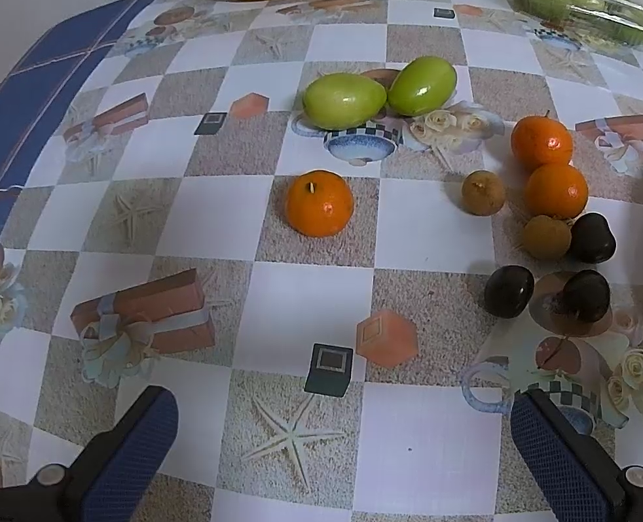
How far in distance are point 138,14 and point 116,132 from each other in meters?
0.248

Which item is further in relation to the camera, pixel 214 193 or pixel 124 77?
pixel 124 77

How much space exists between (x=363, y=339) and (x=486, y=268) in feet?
0.248

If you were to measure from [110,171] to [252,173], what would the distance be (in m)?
0.120

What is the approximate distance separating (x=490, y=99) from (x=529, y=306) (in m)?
0.160

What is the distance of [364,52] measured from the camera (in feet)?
0.974

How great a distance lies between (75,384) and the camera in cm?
19.7

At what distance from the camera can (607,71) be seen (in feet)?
0.876

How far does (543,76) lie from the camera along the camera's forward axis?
0.266 meters

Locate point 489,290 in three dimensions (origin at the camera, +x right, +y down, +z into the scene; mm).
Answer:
(81, 14, 182)

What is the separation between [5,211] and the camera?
0.277 metres

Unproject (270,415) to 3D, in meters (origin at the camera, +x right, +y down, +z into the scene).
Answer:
(-0.024, 0.072, 0.178)

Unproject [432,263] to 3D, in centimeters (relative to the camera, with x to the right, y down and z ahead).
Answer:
(5.8, 0.1, 20.5)

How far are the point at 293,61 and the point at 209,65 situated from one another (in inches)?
3.05

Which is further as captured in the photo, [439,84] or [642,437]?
[439,84]

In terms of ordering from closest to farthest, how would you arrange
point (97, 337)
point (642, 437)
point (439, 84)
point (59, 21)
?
point (642, 437) → point (97, 337) → point (439, 84) → point (59, 21)

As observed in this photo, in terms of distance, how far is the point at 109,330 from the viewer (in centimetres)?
21.0

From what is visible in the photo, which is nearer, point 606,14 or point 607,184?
point 607,184

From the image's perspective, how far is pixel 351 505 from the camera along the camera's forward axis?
0.507 feet

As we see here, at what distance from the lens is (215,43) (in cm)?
33.3

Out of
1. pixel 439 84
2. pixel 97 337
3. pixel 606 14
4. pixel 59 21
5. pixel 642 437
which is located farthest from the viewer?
pixel 59 21

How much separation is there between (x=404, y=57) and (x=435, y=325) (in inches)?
8.65

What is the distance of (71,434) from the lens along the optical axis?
183 mm
